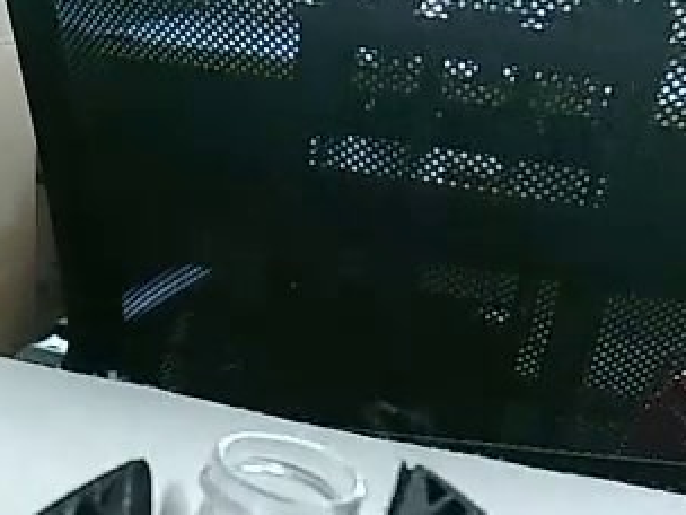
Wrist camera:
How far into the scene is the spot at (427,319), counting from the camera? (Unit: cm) Looks like 59.7 centimeters.
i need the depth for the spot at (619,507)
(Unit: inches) Maybe 14.3 inches.
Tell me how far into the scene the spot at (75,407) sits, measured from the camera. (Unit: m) 0.397 meters from the camera.
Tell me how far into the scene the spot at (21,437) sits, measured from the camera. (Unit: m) 0.370 meters.
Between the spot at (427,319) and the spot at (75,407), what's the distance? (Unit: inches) Roughly 10.0 inches in a straight line.
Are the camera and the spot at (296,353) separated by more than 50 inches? no
